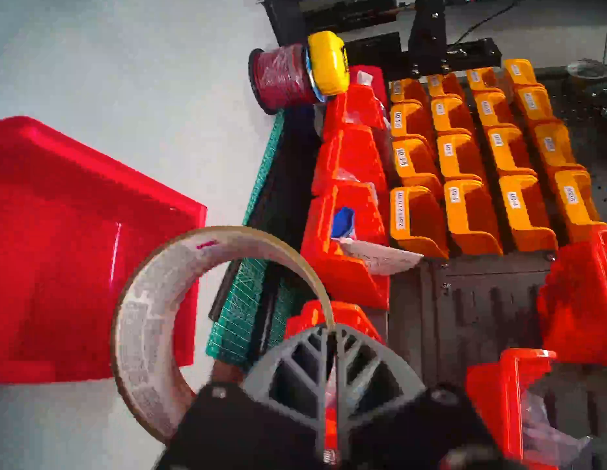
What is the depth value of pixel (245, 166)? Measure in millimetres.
Around 414 millimeters
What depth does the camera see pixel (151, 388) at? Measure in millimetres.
Around 132 millimeters
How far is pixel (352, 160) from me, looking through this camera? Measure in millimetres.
Around 446 millimeters
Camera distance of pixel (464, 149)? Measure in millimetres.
Around 491 millimeters
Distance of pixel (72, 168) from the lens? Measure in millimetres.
Around 145 millimeters
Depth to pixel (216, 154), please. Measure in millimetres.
Around 362 millimeters
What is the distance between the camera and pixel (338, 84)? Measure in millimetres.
Around 424 millimeters
